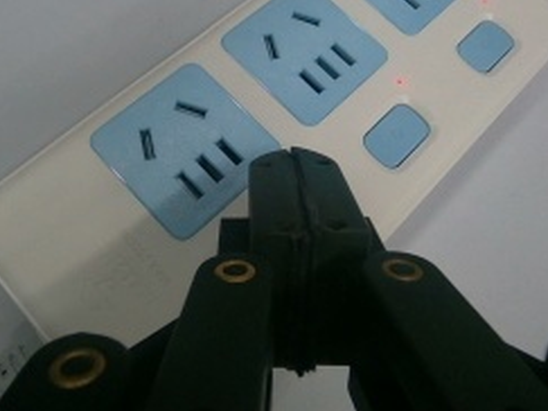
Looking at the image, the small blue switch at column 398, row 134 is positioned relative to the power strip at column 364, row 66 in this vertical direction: down.
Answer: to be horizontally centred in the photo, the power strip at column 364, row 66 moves left.
